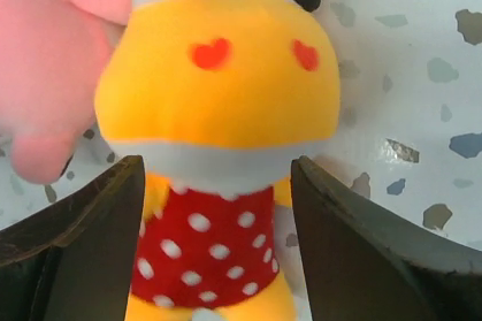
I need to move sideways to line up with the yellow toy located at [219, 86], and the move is 0.1 centimeters to the right.
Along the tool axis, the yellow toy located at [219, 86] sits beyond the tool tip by 3.5 centimeters.
